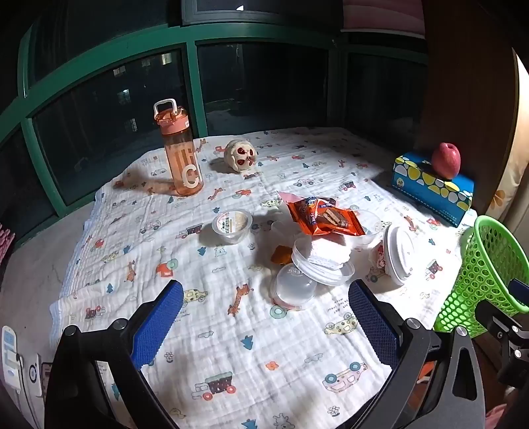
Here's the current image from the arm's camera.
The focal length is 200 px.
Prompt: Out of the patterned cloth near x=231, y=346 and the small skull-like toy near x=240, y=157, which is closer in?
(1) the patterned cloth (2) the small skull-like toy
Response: (1)

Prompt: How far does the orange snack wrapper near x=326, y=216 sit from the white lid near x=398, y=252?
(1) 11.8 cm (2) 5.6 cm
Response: (1)

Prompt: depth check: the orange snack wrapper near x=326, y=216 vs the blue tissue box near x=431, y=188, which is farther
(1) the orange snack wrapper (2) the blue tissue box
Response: (2)

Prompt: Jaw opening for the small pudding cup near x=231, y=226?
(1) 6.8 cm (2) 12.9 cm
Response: (1)

